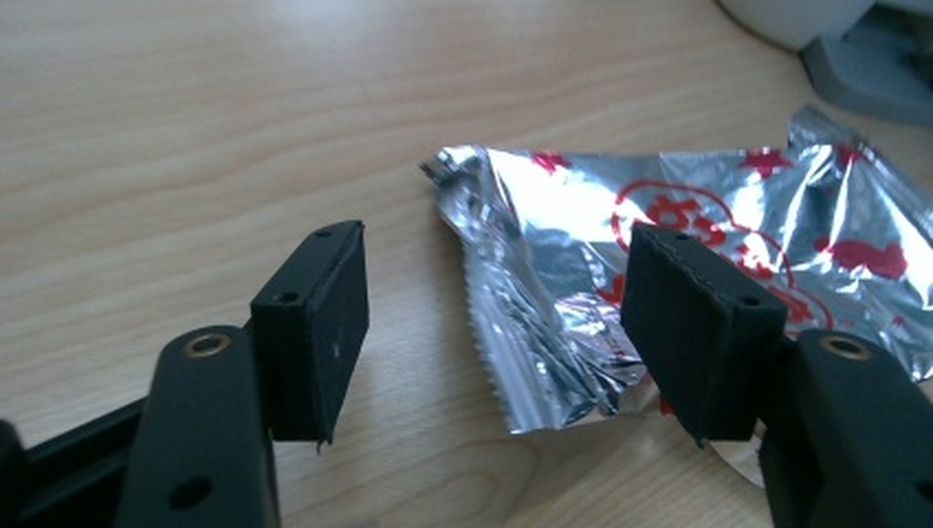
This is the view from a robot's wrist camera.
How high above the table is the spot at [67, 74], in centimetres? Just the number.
0.0
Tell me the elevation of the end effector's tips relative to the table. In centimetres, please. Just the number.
3.8
